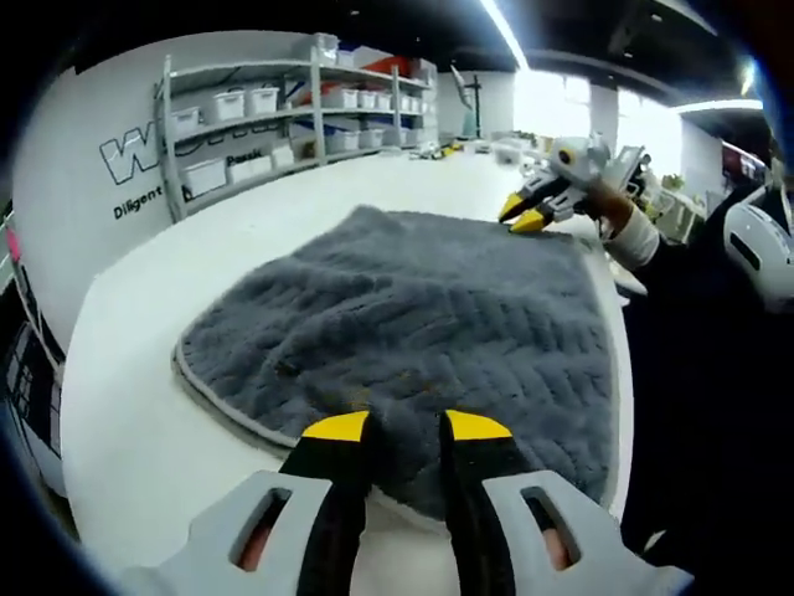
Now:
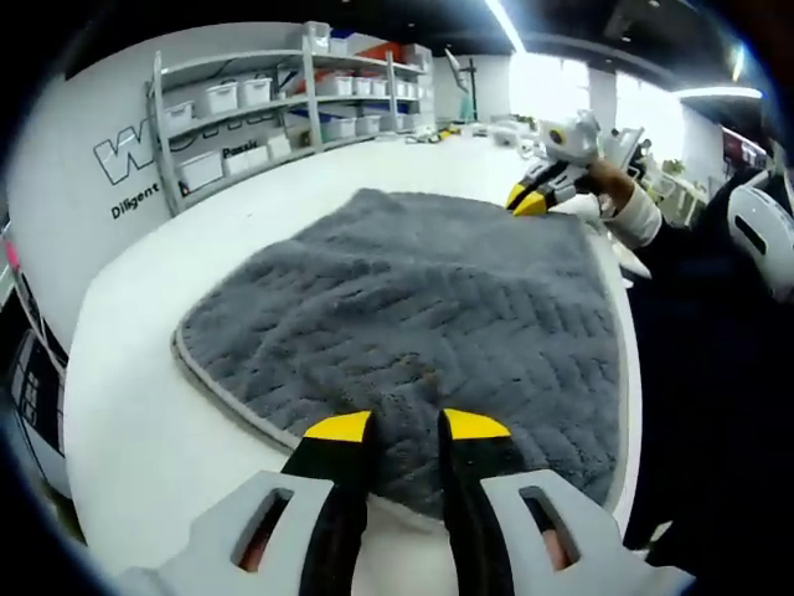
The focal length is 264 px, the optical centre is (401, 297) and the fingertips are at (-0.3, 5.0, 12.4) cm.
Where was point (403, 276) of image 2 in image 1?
[404, 291]
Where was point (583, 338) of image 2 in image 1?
[577, 354]
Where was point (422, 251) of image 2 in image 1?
[421, 269]
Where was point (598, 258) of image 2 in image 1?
[593, 279]
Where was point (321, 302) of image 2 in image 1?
[324, 317]
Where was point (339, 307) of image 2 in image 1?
[342, 321]
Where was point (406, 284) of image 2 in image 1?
[407, 299]
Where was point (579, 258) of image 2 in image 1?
[575, 278]
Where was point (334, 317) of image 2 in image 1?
[336, 331]
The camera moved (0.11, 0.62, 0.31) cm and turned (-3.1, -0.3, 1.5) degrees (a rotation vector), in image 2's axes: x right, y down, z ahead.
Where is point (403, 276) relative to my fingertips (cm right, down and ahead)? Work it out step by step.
Same point in image 1: (404, 291)
Lens distortion: small
With the camera's turn undone = (404, 291) rotated by (3.1, 0.3, -1.5) degrees = (405, 277)
Shift in x = 405 − 403 = 2 px, too small to triangulate
Depth ≈ 19.4 cm
Right of the camera = (x − centre x) × depth / focal length = (403 − 401) × 19.4 / 264 = 0.1 cm
Down from the camera = (y − centre y) × depth / focal length = (276 − 297) × 19.4 / 264 = -1.5 cm
From the fingertips = (right, down, depth) − fingertips = (0.1, -1.5, 19.4) − (-0.3, 5.0, 12.4) = (0.4, -6.5, 7.0) cm
Between the fingers? no
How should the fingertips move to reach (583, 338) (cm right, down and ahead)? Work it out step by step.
Same point in image 1: (577, 354)
Lens distortion: too large to triangulate
Depth ≈ 14.0 cm
Right of the camera ≈ 11.8 cm
Down from the camera ≈ 2.7 cm
From the fingertips = (right, down, depth) − fingertips = (11.8, 2.7, 14.0) − (-0.3, 5.0, 12.4) = (12.1, -2.3, 1.6) cm
Between the fingers? no
